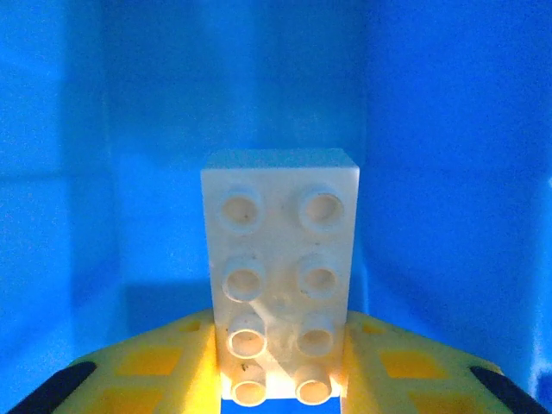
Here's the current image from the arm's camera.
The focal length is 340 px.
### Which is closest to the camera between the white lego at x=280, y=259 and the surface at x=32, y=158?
The white lego at x=280, y=259.

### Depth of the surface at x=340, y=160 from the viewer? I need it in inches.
Approximately 2.9 in.

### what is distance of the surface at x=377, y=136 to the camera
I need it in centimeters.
Approximately 14.8 cm.

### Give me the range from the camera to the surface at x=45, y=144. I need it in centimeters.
Approximately 11.6 cm.

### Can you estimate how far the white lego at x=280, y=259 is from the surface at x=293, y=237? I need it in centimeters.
Approximately 0.6 cm.

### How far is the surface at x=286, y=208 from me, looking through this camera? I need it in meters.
Approximately 0.070 m.

